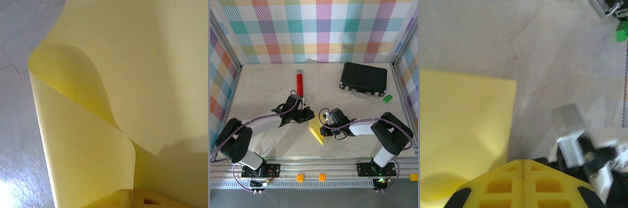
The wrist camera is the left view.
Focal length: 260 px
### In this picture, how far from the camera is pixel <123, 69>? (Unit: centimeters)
Approximately 9.4 cm.

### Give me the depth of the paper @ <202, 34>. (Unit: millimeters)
The camera is 73 mm from the paper @ <202, 34>.

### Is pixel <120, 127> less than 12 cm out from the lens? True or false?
True

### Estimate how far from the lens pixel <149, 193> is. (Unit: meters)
Somewhere near 0.083 m.

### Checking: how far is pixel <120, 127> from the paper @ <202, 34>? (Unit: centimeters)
Straight line: 4.4 cm.

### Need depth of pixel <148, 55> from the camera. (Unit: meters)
I'd estimate 0.086 m.

